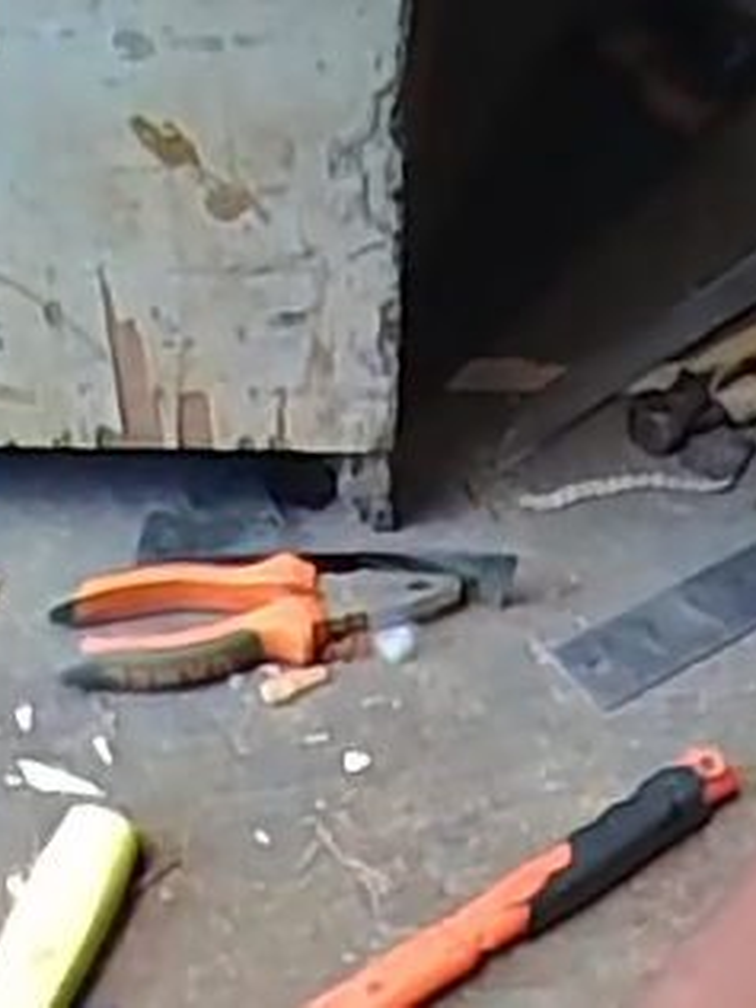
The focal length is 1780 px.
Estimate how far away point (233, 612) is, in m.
0.71
